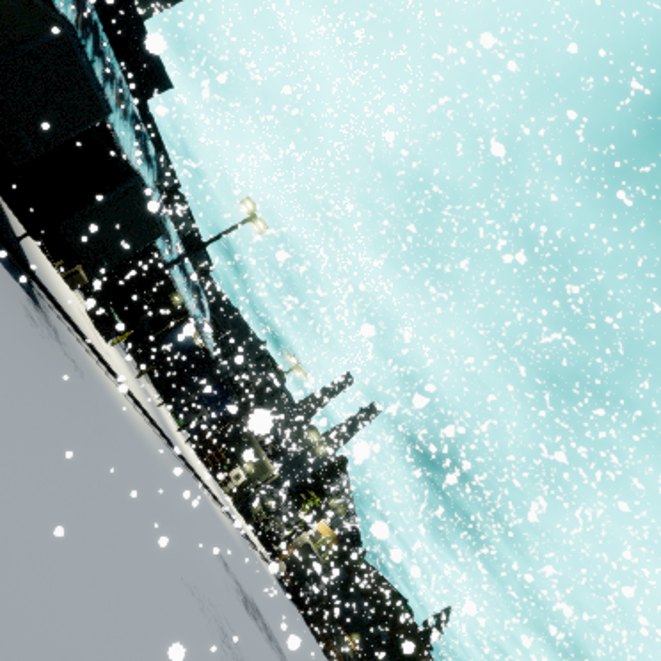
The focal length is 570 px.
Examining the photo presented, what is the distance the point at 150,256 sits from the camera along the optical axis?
156 feet

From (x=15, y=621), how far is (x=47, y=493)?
315cm

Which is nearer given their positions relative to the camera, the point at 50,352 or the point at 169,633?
the point at 169,633

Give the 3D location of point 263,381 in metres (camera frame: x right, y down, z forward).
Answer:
(-7.18, 4.82, 58.96)

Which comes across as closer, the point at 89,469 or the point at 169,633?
the point at 169,633

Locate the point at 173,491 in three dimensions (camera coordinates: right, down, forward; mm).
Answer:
(-6202, 6033, 22550)

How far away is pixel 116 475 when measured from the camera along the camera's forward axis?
14180 mm

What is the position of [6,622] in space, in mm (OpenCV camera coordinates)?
(-3108, 2724, 5613)

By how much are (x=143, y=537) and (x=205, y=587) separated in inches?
193

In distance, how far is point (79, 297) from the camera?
2941cm

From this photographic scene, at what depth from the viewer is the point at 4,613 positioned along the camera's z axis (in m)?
5.66

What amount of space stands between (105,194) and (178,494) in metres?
12.8

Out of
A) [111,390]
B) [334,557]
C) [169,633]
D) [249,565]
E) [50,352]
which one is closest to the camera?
[169,633]

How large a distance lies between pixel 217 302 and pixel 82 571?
50.1 metres

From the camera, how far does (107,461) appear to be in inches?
556

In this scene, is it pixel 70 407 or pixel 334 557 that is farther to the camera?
pixel 334 557

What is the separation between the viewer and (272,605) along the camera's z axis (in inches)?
1417

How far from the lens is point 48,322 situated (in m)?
17.3

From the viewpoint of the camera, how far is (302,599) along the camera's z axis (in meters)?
64.8

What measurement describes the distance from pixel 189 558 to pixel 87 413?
5.46 metres

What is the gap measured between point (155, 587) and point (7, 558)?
6.01 m

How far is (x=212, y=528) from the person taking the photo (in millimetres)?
28310

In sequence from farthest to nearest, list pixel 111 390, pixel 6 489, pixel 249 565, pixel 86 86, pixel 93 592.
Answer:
pixel 249 565, pixel 111 390, pixel 86 86, pixel 93 592, pixel 6 489
